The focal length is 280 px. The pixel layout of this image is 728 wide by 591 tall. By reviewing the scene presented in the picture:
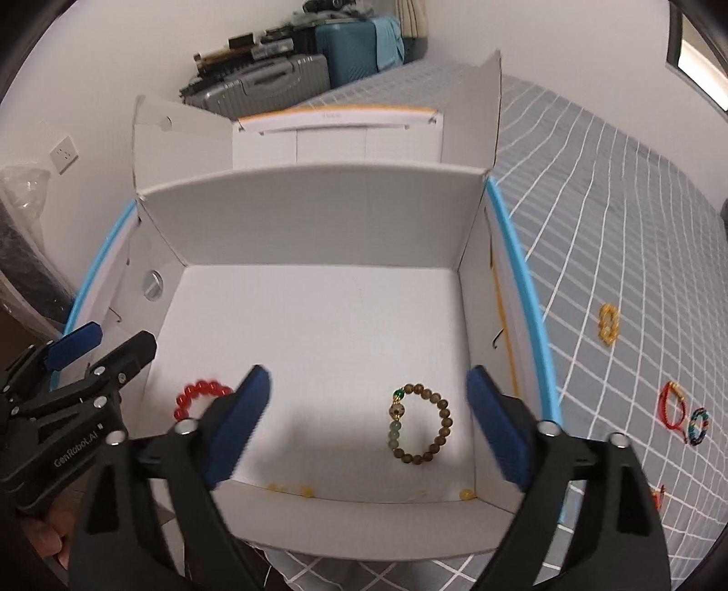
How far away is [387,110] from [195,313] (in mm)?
387

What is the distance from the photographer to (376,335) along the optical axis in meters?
0.25

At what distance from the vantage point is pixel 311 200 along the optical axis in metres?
0.22

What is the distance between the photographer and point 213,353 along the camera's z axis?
0.24m

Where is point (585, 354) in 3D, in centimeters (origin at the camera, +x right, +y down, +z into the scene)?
(22.4, 6.1, 22.7)

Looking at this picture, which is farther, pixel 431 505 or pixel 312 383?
pixel 312 383

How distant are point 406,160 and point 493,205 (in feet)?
0.85

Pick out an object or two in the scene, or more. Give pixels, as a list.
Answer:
- bed (614, 204)
- suitcase (350, 50)

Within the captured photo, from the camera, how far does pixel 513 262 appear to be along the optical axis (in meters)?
0.15

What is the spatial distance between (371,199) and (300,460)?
21.7 centimetres

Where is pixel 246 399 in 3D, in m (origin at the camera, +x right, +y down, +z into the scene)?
(-0.043, 0.036, 0.085)

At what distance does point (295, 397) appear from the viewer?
219 mm

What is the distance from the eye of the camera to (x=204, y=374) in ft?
0.74

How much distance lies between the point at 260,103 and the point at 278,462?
2.763 ft

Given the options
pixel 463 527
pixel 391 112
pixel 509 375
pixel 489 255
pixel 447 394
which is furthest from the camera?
pixel 391 112

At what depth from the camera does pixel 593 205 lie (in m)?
0.39

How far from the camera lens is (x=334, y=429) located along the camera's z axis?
0.669 feet

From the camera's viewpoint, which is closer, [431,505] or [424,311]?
[431,505]
